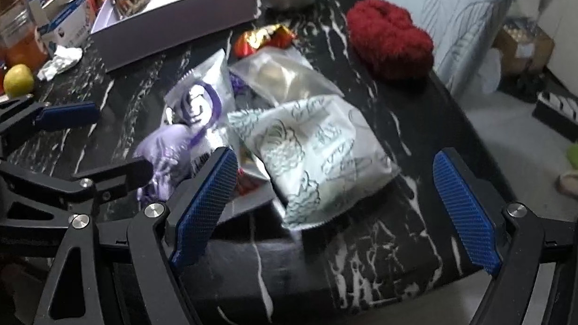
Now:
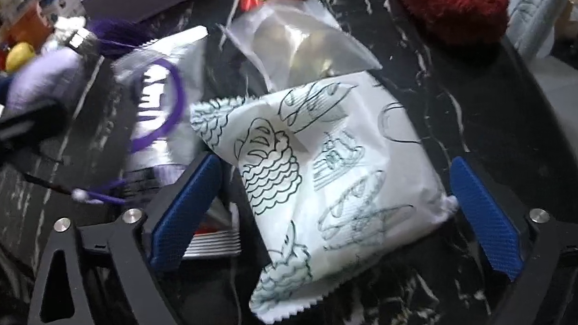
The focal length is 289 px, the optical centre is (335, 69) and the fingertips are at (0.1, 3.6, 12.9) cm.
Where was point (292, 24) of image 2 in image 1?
[285, 66]
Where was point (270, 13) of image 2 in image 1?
[268, 59]
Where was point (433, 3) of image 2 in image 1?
[377, 52]
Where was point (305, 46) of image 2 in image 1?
[295, 81]
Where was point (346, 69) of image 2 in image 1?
[322, 94]
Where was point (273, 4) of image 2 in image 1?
[268, 52]
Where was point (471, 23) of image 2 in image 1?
[403, 64]
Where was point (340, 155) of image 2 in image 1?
[327, 136]
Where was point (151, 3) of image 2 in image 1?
[153, 44]
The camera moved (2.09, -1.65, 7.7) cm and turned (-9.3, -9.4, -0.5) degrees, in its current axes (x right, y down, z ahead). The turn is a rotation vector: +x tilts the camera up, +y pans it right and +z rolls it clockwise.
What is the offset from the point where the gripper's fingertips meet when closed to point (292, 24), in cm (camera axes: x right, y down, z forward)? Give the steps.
Match in image 1: (285, 66)
Lens distortion: small
Without the rotation = (285, 66) rotated by (9.3, 9.4, 0.5) degrees = (333, 19)
Disparity in x = 333 − 292 = 41 px
Pixels from centre = 333 − 335 = -2 px
Depth = (focal length × move right − pixels from centre × move ahead) ÷ disparity = (289 × 2.09 − (-2) × 7.7) ÷ 41 = (604.01 − (-15.4)) ÷ 41 = 619.41 ÷ 41 = 15.1 cm
Right of the camera = (x − centre x) × depth ÷ focal length = (292 − 335) × 15.1 ÷ 289 = -2.2 cm
Down from the camera = (y − centre y) × depth ÷ focal length = (24 − 69) × 15.1 ÷ 289 = -2.4 cm
Offset = (right, down, depth) − fingertips = (-2.2, -2.4, 15.1) − (0.1, 3.6, 12.9) = (-2.3, -6.0, 2.2) cm
Between the fingers? no
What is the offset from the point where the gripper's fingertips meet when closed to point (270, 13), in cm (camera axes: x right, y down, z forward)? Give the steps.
Match in image 1: (268, 59)
Lens distortion: small
Without the rotation = (268, 59) rotated by (9.3, 9.4, 0.5) degrees = (316, 12)
Disparity in x = 316 − 270 = 46 px
Pixels from centre = 316 − 335 = -19 px
Depth = (focal length × move right − pixels from centre × move ahead) ÷ disparity = (289 × 2.09 − (-19) × 7.7) ÷ 46 = (604.01 − (-146.3)) ÷ 46 = 750.31 ÷ 46 = 16.3 cm
Right of the camera = (x − centre x) × depth ÷ focal length = (270 − 335) × 16.3 ÷ 289 = -3.7 cm
Down from the camera = (y − centre y) × depth ÷ focal length = (13 − 69) × 16.3 ÷ 289 = -3.2 cm
Offset = (right, down, depth) − fingertips = (-3.7, -3.2, 16.3) − (0.1, 3.6, 12.9) = (-3.8, -6.8, 3.4) cm
Between the fingers? no
